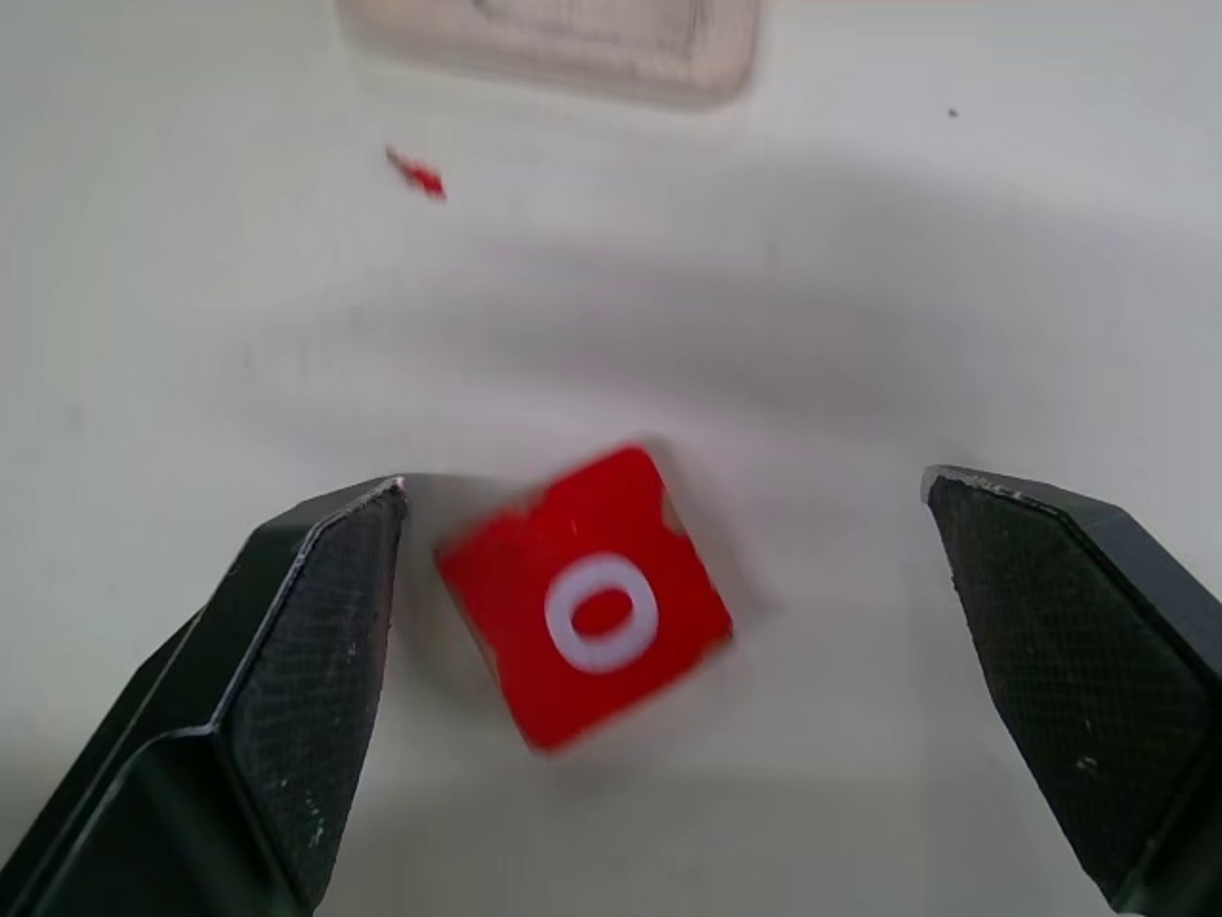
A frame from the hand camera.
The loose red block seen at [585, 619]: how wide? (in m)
Somewhere near 0.030 m.
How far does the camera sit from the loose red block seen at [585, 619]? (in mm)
Its depth is about 96 mm.
